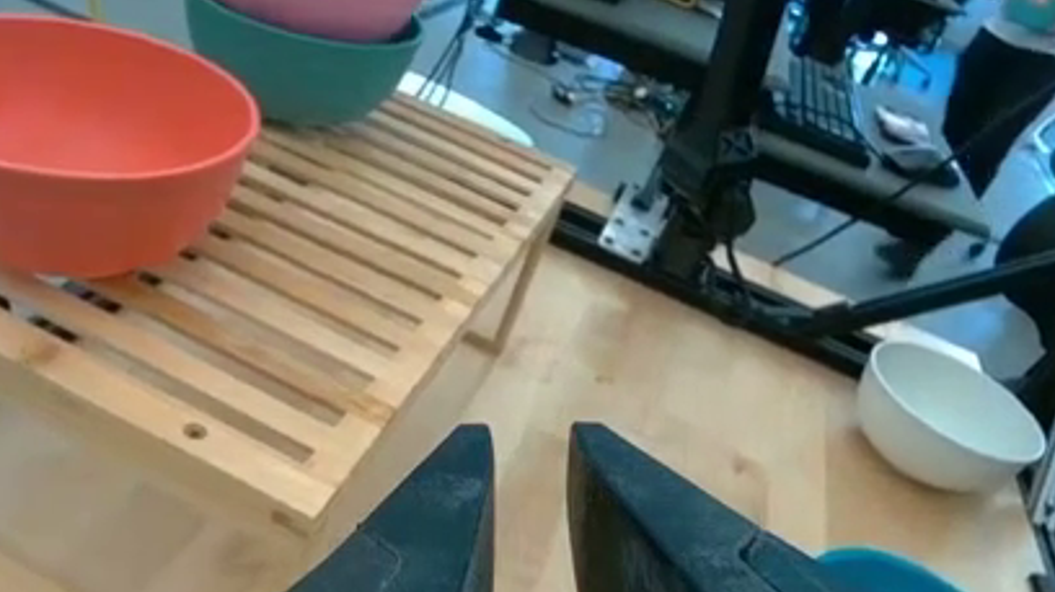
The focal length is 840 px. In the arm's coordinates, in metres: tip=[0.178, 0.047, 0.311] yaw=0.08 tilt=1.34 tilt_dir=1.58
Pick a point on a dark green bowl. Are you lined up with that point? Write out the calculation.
Dark green bowl: pixel (303, 68)
Spot straight below the gripper: below the image
Gap right in the image ≈ -0.079 m
Gap up in the image ≈ 0.397 m
Image right, in the arm's axes = (cos(yaw), sin(yaw)) = (cos(0.08), sin(0.08)) = (0.997, 0.080)
Image up, in the arm's axes = (-sin(yaw), cos(yaw)) = (-0.080, 0.997)
Move = gap right × image right + gap up × image up = -0.079 × (0.997, 0.080) + 0.397 × (-0.080, 0.997) = (-0.111, 0.389) m
Goal = tip + move = (0.178, 0.047) + (-0.111, 0.389) = (0.067, 0.436) m
Length of the move = √((-0.111)² + 0.389²) = 0.405 m
Lined up (within 0.02 m)? 0.405 ≥ 0.02, so no
